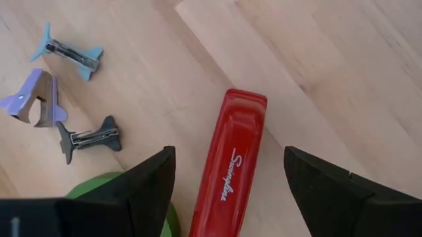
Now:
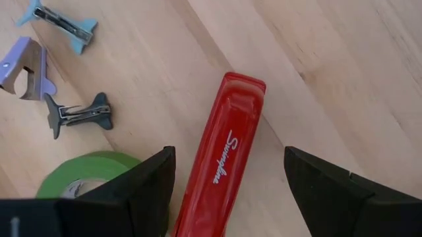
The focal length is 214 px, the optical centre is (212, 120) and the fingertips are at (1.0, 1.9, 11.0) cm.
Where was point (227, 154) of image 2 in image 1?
[233, 171]
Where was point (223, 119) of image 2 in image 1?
[226, 137]
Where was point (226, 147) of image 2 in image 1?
[231, 165]
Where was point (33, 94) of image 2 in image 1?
[46, 121]
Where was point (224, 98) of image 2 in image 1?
[226, 116]
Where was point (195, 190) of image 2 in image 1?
[204, 205]
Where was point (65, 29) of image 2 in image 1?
[74, 59]
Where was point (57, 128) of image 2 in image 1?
[70, 153]
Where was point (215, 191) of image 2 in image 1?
[224, 208]
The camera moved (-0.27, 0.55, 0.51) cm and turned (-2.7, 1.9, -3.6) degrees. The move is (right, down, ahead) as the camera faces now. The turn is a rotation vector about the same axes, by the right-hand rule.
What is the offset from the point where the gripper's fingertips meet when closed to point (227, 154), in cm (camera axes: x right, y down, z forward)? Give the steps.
Match in image 1: (233, 171)
Lens distortion: small
Corrected for the turn = (233, 171) rotated by (2.7, -1.9, 3.6) degrees = (223, 161)
Parallax in y = 161 - 154 = 7 px, too small to triangulate
Depth: about 13.7 cm
Right of the camera = (x - centre x) * depth / focal length = (227 - 212) * 13.7 / 214 = 1.0 cm
Down from the camera = (y - centre y) * depth / focal length = (154 - 120) * 13.7 / 214 = 2.2 cm
From the fingertips = (right, down, depth) - fingertips = (1.0, 2.2, 13.7) - (1.0, 1.9, 11.0) = (0.0, 0.3, 2.7) cm
Between the fingers? no
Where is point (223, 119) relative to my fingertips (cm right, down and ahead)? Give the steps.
Match in image 1: (226, 137)
Lens distortion: small
Corrected for the turn = (226, 137) rotated by (2.7, -1.9, 3.6) degrees = (218, 127)
Parallax in y = 127 - 119 = 8 px, too small to triangulate
Depth: about 13.9 cm
Right of the camera = (x - centre x) * depth / focal length = (223 - 212) * 13.9 / 214 = 0.7 cm
Down from the camera = (y - centre y) * depth / focal length = (119 - 120) * 13.9 / 214 = -0.1 cm
From the fingertips = (right, down, depth) - fingertips = (0.7, -0.1, 13.9) - (1.0, 1.9, 11.0) = (-0.3, -2.0, 2.9) cm
Between the fingers? no
